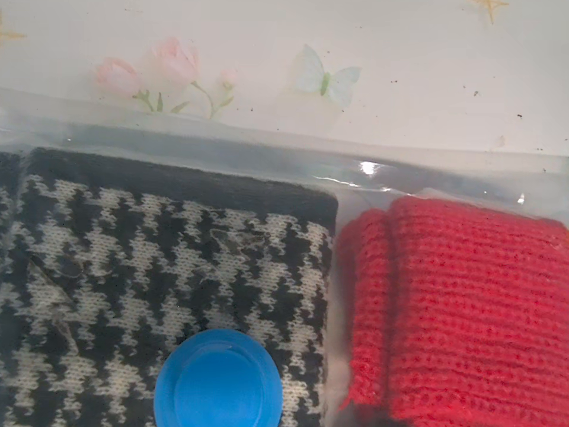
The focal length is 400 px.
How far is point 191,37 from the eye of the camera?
0.830ft

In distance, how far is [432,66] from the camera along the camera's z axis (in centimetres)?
28.7

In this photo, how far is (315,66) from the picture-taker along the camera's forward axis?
0.27m

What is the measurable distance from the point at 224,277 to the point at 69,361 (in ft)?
0.23

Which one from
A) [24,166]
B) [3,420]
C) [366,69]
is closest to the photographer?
[3,420]

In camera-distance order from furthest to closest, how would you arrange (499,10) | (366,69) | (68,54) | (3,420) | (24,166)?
(499,10), (366,69), (68,54), (24,166), (3,420)

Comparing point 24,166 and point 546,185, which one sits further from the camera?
point 546,185

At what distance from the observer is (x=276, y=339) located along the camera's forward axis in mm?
172

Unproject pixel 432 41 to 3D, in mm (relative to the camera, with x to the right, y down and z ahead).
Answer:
(102, -110, 293)

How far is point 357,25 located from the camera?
282mm

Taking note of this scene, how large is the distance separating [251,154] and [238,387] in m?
0.13

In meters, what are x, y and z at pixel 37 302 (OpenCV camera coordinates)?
(-0.103, 0.035, 0.158)

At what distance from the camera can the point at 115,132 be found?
0.23 meters

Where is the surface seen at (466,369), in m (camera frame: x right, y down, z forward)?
(0.083, 0.067, 0.181)

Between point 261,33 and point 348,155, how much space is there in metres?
0.09

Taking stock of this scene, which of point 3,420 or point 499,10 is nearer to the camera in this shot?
point 3,420

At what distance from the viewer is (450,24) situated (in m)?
0.30

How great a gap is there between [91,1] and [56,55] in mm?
40

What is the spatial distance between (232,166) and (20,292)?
12.2cm

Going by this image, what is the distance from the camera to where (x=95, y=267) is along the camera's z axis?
0.17 meters

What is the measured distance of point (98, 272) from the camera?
167 mm

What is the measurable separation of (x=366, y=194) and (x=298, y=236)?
79mm

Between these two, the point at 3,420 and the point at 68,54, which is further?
the point at 68,54
